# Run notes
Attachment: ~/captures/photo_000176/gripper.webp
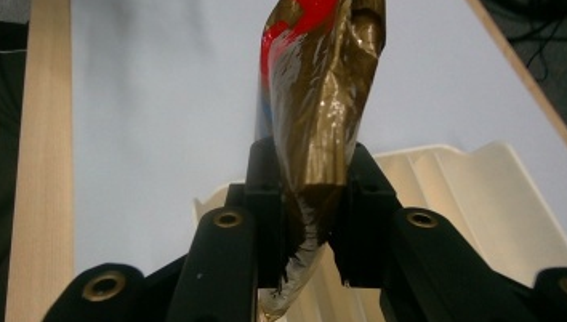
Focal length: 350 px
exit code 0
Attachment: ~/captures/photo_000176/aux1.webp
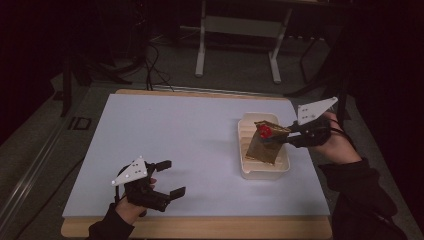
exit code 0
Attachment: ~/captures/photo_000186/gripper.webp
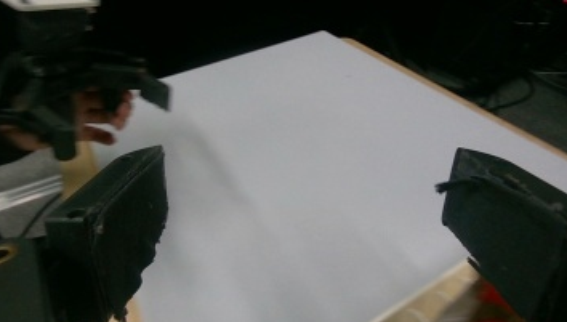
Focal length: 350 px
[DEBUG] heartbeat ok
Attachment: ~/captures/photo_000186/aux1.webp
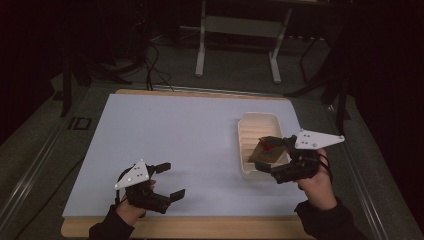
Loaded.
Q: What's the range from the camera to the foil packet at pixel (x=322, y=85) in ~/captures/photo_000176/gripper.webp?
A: 7.2 cm
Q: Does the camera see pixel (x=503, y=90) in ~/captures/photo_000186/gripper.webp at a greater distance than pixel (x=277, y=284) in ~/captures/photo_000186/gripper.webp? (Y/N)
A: Y
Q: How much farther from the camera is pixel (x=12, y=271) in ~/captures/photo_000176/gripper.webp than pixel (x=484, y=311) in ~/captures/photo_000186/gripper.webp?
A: 3.7 cm
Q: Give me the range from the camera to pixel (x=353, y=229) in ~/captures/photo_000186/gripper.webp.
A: 36.7 cm
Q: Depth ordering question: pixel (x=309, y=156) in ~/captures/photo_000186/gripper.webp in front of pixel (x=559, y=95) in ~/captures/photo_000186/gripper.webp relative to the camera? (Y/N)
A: Y
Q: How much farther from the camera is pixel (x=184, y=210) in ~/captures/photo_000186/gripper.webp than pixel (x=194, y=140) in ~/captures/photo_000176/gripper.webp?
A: 5.5 cm
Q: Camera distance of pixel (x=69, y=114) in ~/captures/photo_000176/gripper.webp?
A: 34.8 cm
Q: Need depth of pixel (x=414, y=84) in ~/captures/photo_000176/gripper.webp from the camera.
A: 40.1 cm
